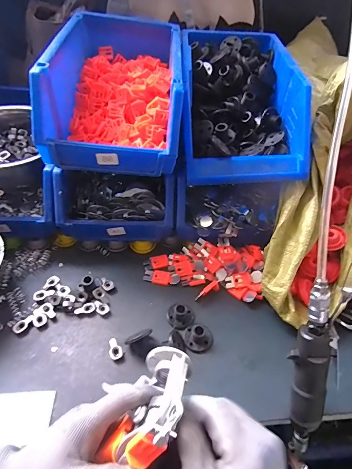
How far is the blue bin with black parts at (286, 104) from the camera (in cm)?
56.1
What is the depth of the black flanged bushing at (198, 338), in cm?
46.6
